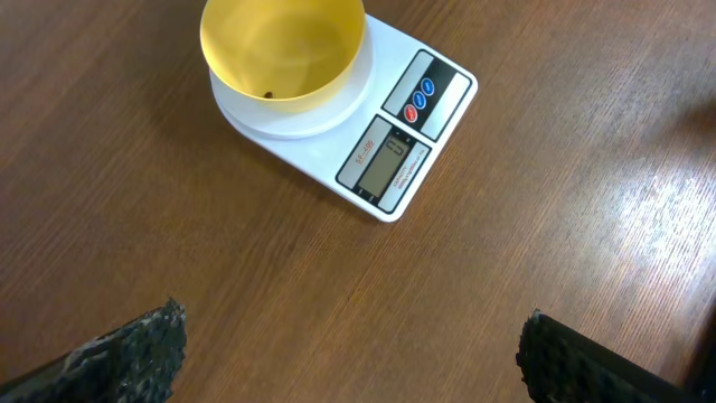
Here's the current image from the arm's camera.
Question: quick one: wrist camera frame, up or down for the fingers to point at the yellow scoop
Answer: up

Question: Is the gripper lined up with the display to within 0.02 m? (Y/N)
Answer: N

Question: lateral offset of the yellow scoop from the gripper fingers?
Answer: left by 0.066 m

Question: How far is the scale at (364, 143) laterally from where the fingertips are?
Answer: right by 0.005 m

